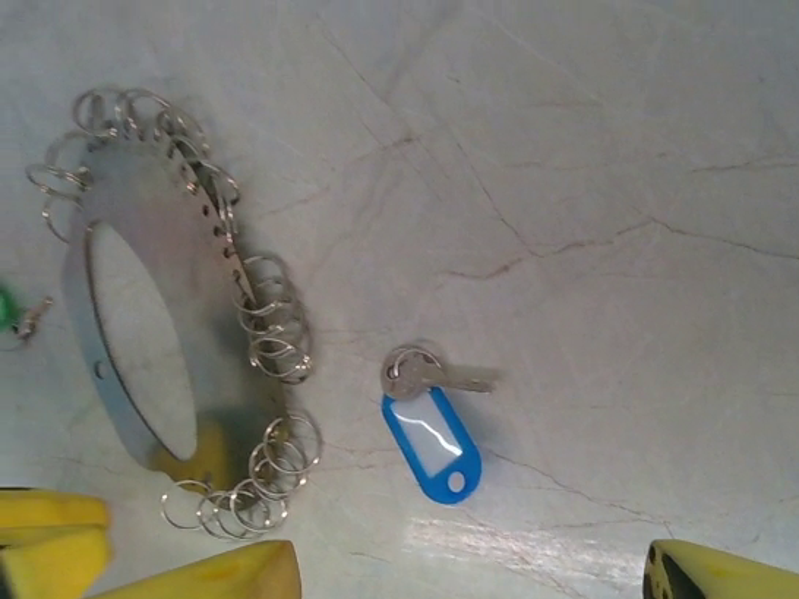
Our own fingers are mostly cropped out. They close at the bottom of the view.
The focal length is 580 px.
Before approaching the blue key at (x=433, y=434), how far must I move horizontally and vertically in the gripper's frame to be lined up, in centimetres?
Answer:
Left: 1.1 cm, down: 3.3 cm
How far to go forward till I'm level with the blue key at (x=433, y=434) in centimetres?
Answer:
8.7 cm
